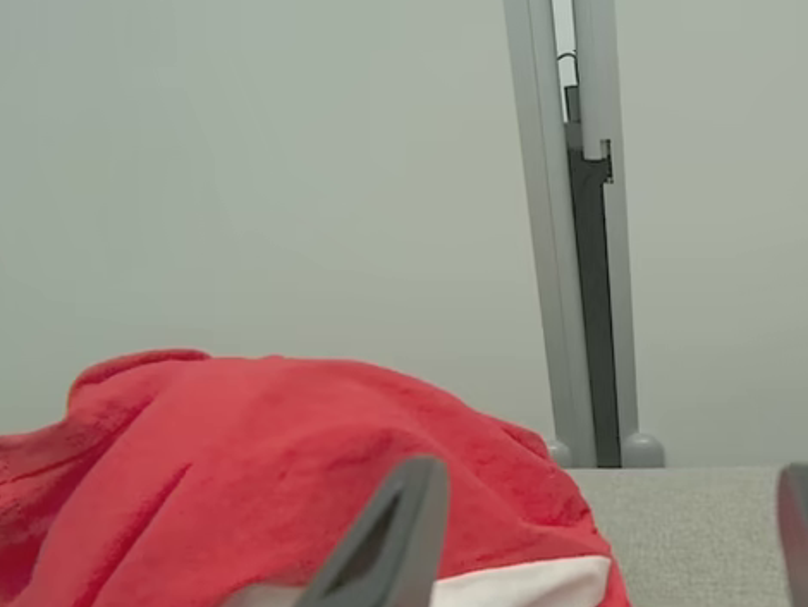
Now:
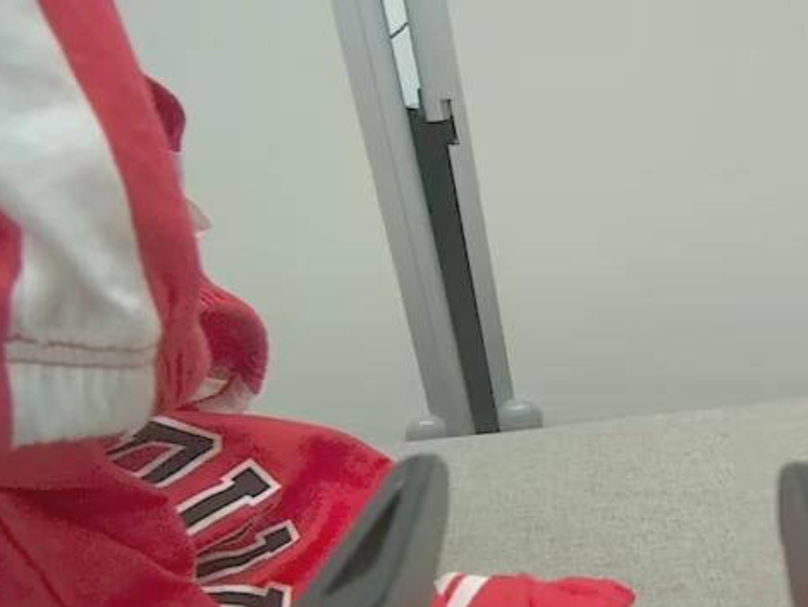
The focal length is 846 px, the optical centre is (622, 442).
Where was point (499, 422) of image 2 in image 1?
[622, 455]
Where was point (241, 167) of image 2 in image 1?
[408, 192]
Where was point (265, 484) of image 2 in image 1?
hidden
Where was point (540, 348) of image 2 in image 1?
[671, 384]
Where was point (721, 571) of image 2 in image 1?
out of view
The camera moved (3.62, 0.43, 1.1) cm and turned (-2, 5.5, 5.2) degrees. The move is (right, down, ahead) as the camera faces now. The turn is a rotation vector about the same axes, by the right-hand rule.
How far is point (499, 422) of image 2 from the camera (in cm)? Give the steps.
Match in image 1: (622, 455)
Lens distortion: small
Corrected for the turn = (622, 455) rotated by (2, -5.5, -5.2) degrees = (540, 429)
Disparity in x = 540 - 499 = 41 px
Pixels from centre = 540 - 622 = -82 px
Depth = (focal length * move right - pixels from centre * move ahead) / disparity = (846 * 3.62 - (-82) * 1.1) / 41 = (3062.52 - (-90.2)) / 41 = 3152.72 / 41 = 76.9 cm
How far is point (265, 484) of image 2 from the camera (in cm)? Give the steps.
Match in image 1: hidden, so can't triangulate
Depth by eye ~ 26.7 cm
